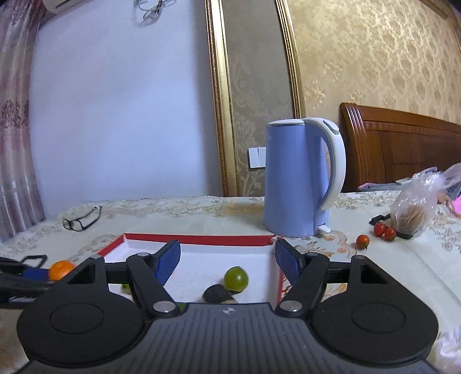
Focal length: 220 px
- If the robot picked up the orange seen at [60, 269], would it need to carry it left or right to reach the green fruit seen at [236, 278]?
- right
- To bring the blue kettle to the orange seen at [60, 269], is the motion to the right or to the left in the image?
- left
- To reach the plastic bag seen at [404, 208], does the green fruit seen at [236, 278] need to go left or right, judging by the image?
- right
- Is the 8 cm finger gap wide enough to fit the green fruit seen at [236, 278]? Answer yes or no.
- yes
